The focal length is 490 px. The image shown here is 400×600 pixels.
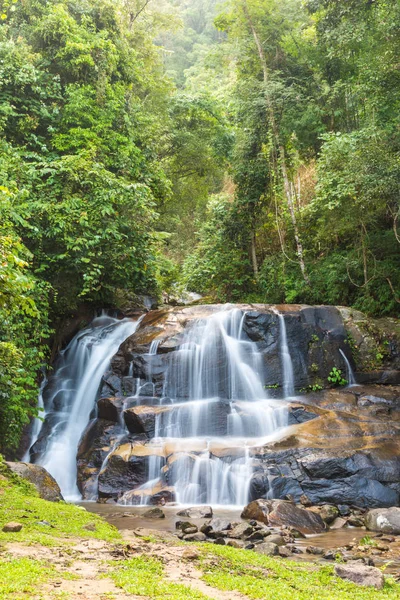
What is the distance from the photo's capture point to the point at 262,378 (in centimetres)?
1375

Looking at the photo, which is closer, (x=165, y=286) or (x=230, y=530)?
(x=230, y=530)

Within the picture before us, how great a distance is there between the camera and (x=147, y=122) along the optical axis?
19953 mm

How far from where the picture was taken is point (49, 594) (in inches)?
151

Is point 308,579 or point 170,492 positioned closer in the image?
point 308,579

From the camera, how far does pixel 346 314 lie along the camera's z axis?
15.3m

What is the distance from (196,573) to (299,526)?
396 cm

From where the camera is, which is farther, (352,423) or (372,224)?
(372,224)

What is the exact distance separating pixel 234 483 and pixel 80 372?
6865 mm

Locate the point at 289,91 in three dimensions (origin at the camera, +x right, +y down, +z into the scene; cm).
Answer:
(353, -821, 1942)

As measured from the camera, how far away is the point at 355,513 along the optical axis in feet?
30.6

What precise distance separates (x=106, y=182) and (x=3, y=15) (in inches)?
271

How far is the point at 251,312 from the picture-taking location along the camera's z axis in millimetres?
14766

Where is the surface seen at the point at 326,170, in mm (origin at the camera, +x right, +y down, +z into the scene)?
(4133, -4231, 16109)

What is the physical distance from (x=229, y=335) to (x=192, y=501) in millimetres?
5421

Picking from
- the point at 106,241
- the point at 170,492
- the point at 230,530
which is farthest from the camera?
the point at 106,241

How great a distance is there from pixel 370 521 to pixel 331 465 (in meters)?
1.89

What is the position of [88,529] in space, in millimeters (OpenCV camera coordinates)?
(-1525, 3138, 6742)

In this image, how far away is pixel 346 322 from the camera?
15.1 meters

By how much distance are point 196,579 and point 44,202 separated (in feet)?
38.0

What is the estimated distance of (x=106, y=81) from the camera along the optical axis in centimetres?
1756

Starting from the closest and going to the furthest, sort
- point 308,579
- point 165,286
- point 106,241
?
point 308,579 < point 106,241 < point 165,286

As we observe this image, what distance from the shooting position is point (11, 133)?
16062mm
